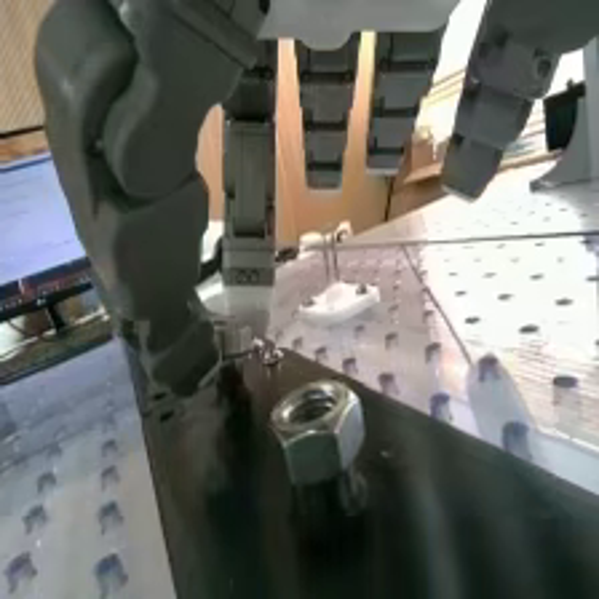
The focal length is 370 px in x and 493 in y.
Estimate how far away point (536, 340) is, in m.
0.129
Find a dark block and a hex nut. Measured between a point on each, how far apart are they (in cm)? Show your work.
Dark block: pixel (415, 514), depth: about 7.3 cm
Hex nut: pixel (319, 431), depth: about 7.2 cm
Difference in the image plane: about 2.3 cm
Depth difference = 7.3 - 7.2 = 0.1 cm
Total distance = sqrt(difference in the image plane^2 + depth difference^2) = sqrt(2.3^2 + 0.1^2) = 2.3 cm
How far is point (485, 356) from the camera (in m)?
0.130
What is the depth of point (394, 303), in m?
0.210
